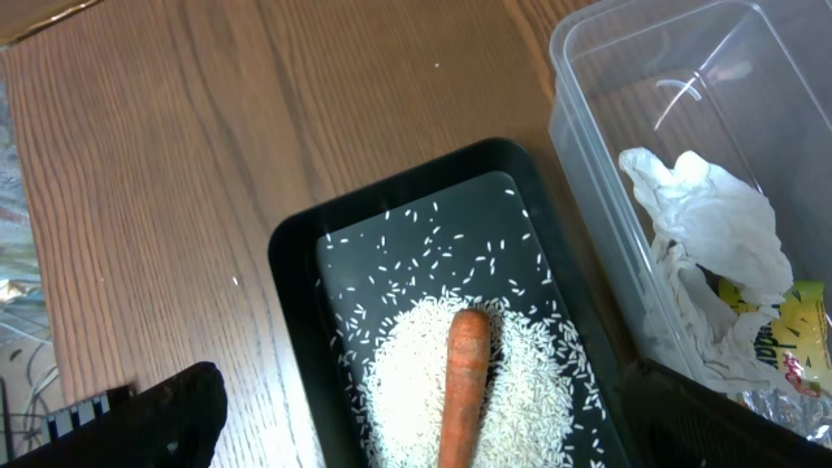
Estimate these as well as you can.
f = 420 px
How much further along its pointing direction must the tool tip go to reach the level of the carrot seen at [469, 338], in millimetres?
140mm or so.
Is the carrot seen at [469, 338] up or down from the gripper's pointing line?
It's down.
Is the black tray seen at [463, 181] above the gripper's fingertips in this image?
Yep.
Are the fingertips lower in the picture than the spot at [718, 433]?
Nope.
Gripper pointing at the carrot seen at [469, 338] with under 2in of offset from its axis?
nope
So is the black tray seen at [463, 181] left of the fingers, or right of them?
Going by the photo, right.
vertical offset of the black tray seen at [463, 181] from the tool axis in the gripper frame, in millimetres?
Move 29mm down.
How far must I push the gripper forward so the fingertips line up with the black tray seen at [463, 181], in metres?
Estimated 0.225m.
